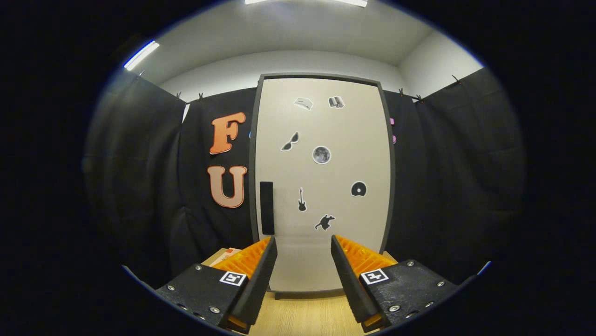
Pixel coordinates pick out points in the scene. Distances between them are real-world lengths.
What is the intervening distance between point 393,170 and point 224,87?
4.874 ft

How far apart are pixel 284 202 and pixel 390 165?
1.050 feet

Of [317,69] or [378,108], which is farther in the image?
[317,69]

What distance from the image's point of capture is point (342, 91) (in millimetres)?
384

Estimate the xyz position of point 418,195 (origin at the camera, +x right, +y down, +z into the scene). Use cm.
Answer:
(83.8, 17.9, 86.0)

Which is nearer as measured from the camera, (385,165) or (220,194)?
(385,165)

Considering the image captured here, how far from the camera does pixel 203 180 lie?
3.027 ft

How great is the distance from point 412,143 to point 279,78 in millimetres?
1008

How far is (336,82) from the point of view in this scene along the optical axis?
1.259ft

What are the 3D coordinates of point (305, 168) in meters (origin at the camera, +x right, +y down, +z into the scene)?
(0.007, -0.017, 0.385)

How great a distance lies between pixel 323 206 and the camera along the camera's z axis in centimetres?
38.5

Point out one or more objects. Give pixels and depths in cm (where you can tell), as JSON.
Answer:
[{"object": "moon", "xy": [322, 155], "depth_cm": 38.4}, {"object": "desk", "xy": [305, 315]}, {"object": "guitar", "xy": [302, 199], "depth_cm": 38.5}, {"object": "dark vertical handle", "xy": [267, 207], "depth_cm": 35.6}]

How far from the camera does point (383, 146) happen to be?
386 mm

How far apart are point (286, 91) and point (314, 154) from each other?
23.4 cm

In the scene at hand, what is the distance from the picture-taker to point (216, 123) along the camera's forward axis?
0.935 m

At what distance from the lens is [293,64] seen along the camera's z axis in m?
1.087

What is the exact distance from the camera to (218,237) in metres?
0.914
